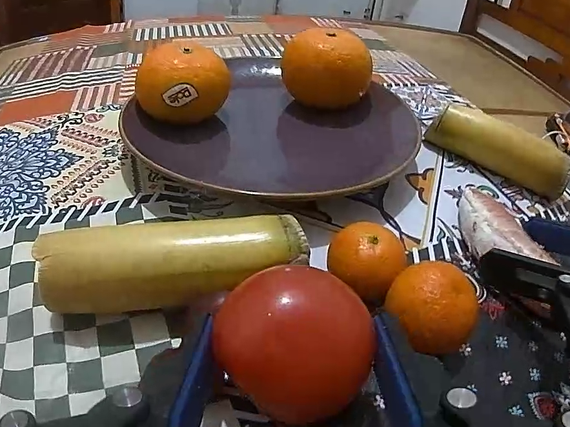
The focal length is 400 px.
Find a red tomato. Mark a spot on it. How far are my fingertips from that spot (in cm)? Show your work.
Where the fingertips would meet: pixel (296, 324), depth ≈ 13.1 cm
Red tomato: pixel (294, 336), depth ≈ 10.0 cm
Ahead = object depth - fingertip depth = 10.0 - 13.1 = -3.1 cm
Right of the fingertips ≈ -0.1 cm
Down from the fingertips ≈ -0.5 cm
Total distance = sqrt(ahead^2 + right^2 + down^2) = sqrt((-3.1)^2 + (-0.1)^2 + (-0.5)^2) = 3.1 cm
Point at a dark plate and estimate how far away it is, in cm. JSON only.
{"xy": [264, 147], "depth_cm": 24.2}
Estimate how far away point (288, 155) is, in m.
0.236
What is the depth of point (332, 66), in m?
0.251
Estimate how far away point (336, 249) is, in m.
0.162
